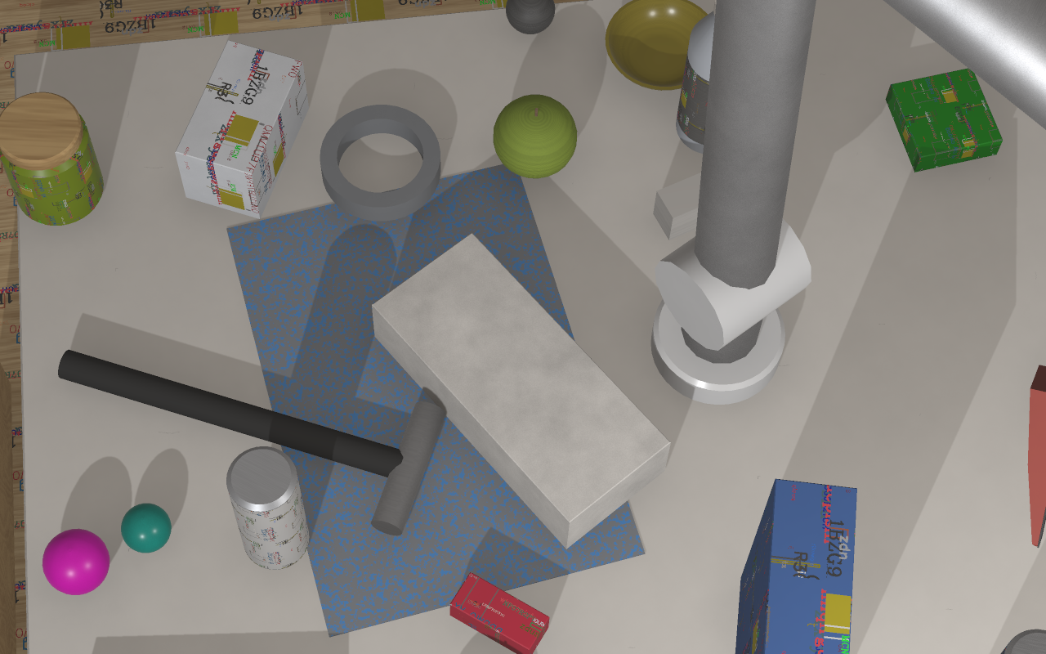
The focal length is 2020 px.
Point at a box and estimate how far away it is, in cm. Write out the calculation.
Location: (943, 119)
Opposite edges: (897, 129), (989, 109)
Size in pixels = √((989 - 897)² + (129 - 109)²) = 94 px
Real size ≈ 8.4 cm
Depth = focal length · real size / size in pixels = 2020 · 8.4 / 94 = 180.5 cm
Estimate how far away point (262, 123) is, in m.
1.725
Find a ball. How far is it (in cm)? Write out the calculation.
Location: (145, 527)
Opposite edges: (121, 528), (171, 528)
Size in pixels = 171 - 121 = 50 px
Real size ≈ 3.9 cm
Depth = focal length · real size / size in pixels = 2020 · 3.9 / 50 = 157.6 cm
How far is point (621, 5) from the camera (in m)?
1.882
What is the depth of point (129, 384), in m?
1.667
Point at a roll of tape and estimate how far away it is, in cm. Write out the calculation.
Location: (375, 124)
Opposite edges: (320, 163), (440, 163)
Size in pixels = 440 - 320 = 120 px
Real size ≈ 10.4 cm
Depth = focal length · real size / size in pixels = 2020 · 10.4 / 120 = 175.1 cm
